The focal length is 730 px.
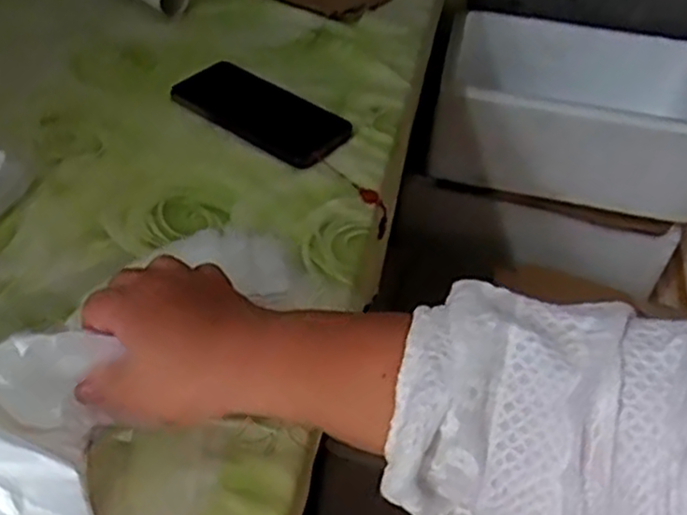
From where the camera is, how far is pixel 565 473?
0.32 m

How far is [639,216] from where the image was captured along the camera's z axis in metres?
1.07

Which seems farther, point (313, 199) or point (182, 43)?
point (182, 43)

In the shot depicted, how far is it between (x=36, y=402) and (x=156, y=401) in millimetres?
80

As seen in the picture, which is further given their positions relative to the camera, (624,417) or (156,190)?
(156,190)

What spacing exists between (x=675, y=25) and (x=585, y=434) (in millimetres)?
1060

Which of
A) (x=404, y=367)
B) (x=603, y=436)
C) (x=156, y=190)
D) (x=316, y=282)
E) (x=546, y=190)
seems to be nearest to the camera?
(x=603, y=436)

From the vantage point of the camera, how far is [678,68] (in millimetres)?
1091

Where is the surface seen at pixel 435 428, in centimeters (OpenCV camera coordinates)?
(4.1, 7.7, 32.9)

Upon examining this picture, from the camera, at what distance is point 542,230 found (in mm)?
1086

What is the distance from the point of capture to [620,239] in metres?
1.09

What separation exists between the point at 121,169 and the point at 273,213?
0.450 ft

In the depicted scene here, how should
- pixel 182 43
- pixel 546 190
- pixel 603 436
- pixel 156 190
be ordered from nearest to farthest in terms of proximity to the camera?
pixel 603 436
pixel 156 190
pixel 182 43
pixel 546 190

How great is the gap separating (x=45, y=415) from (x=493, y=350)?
261mm

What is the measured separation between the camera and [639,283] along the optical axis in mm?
1123

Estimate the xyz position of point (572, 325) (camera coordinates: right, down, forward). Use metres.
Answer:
(0.103, 0.031, 0.338)

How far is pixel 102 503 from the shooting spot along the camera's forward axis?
1.307 ft

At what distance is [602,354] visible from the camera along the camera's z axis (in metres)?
0.32

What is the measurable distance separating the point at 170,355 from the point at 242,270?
145 mm

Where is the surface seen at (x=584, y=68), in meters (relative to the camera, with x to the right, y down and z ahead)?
(0.357, -0.281, 1.117)

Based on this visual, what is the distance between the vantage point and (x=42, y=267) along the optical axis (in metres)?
0.51

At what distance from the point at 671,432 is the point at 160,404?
0.819 feet
